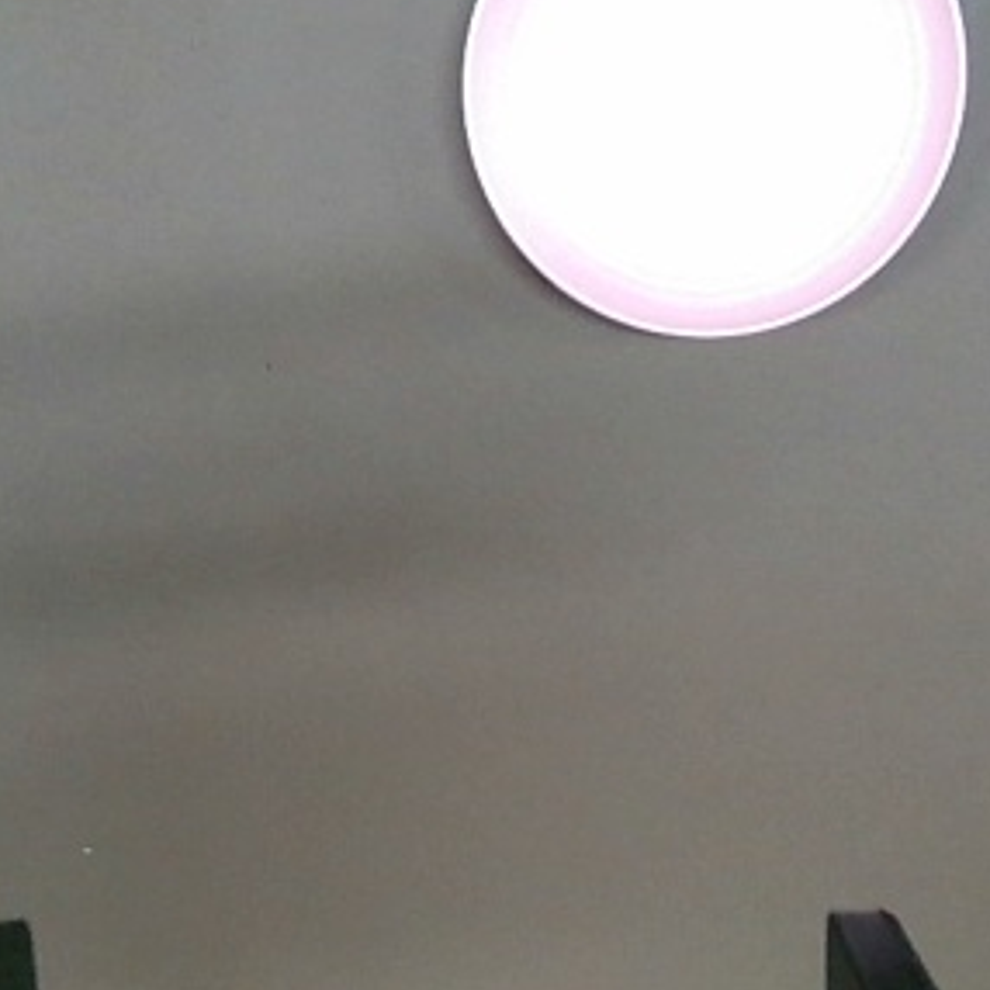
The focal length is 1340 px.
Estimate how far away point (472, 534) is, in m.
0.60
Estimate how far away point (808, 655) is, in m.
0.60
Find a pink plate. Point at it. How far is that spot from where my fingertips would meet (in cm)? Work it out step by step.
Where the fingertips would meet: pixel (432, 936), depth ≈ 16.4 cm
Pink plate: pixel (714, 43), depth ≈ 53.2 cm
Forward = object depth - fingertip depth = 53.2 - 16.4 = 36.8 cm
Right of the fingertips ≈ 8.8 cm
Down from the fingertips ≈ -22.1 cm
Total distance = √(forward² + right² + down²) = √(36.8² + 8.8² + (-22.1)²) = 43.8 cm
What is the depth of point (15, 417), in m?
0.59
